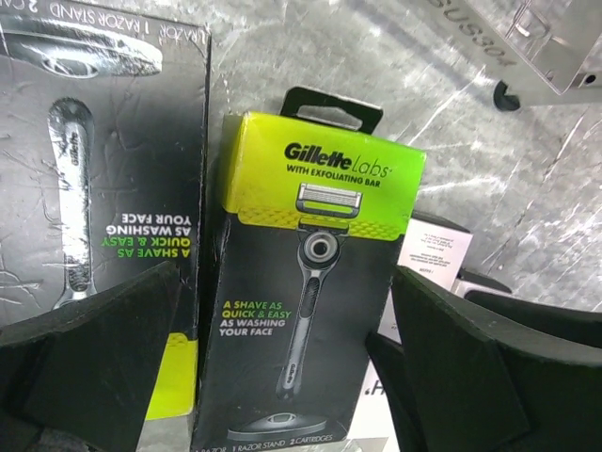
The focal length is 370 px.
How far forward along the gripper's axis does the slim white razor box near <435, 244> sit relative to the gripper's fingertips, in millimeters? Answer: Roughly 61 millimeters ahead of the tips.
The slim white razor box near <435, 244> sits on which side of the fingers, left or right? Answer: Going by the photo, right.
